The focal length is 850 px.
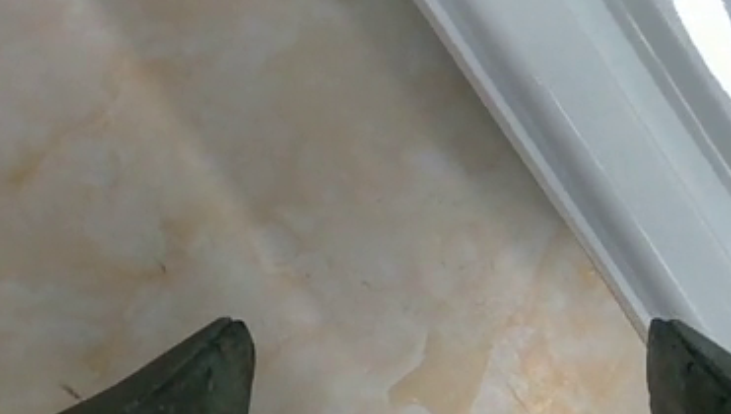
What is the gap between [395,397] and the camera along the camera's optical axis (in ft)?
1.03

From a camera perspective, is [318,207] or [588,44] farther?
[318,207]

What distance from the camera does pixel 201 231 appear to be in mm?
316

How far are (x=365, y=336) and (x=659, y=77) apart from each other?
180 millimetres

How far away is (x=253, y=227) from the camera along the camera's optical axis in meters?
0.32

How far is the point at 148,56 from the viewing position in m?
0.32

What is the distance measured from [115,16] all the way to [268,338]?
0.13 m

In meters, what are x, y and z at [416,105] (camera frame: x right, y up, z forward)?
(0.020, 0.037, 0.313)

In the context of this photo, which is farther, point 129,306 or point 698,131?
point 129,306

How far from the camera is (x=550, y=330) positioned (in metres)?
0.31

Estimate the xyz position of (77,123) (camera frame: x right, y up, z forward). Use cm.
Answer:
(-10.2, 3.0, 31.6)

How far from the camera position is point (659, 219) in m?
0.16

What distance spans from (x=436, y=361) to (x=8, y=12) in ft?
0.65

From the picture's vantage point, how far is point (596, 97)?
0.521 feet

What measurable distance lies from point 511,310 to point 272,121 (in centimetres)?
11.2

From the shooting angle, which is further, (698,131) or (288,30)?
(288,30)

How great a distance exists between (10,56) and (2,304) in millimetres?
89

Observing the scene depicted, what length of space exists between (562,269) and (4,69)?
21.4 cm

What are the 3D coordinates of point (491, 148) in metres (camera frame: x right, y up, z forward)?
(0.047, 0.021, 0.313)

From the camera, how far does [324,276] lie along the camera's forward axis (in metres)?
0.32

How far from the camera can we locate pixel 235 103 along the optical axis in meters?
0.32
